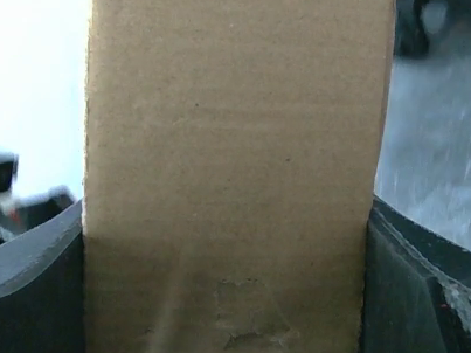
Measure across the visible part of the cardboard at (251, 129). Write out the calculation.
Physical size ≈ 6.0 cm
Endpoints: (87, 126), (380, 132)
Size in pixels = sqrt((380 - 87)^2 + (132 - 126)^2) = 293 px
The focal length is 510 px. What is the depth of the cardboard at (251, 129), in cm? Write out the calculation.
Depth = focal length * physical size / size in pixels = 510 * 6.0 / 293 = 10.4 cm
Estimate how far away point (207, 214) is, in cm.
10.4
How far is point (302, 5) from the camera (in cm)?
10.1
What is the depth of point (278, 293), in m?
0.108
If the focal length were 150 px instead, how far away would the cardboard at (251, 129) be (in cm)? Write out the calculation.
Depth = focal length * physical size / size in pixels = 150 * 6.0 / 293 = 3.1 cm
